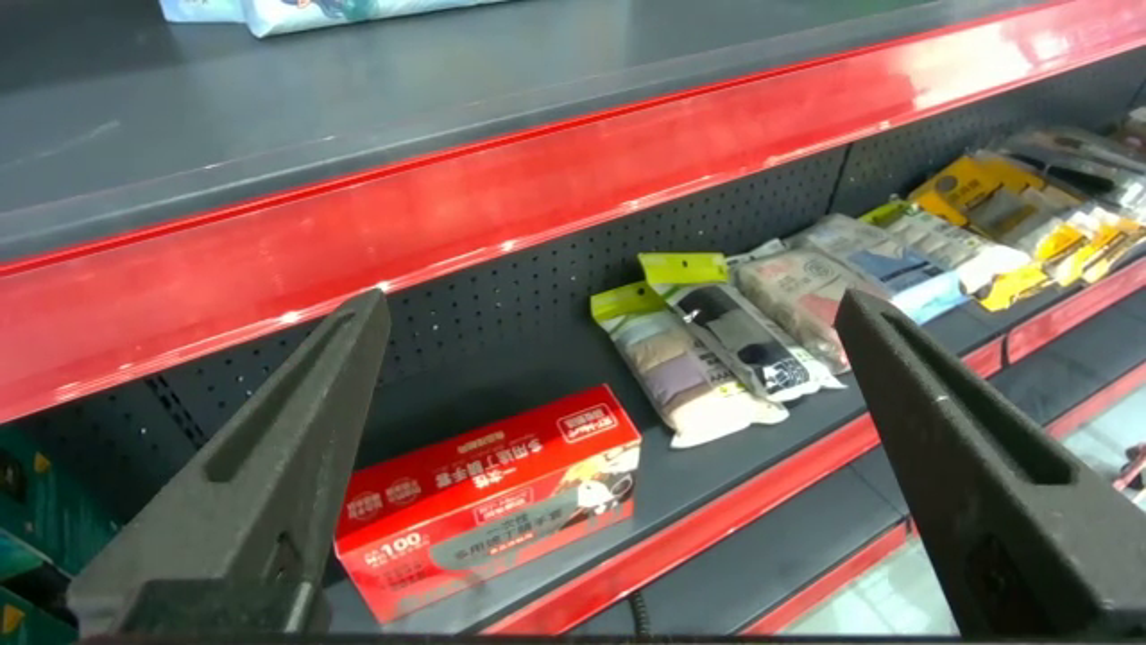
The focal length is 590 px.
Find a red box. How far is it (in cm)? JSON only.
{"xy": [471, 504], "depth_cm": 44.2}
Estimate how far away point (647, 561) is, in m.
0.56
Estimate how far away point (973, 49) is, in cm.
30.3
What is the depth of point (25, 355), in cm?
16.2
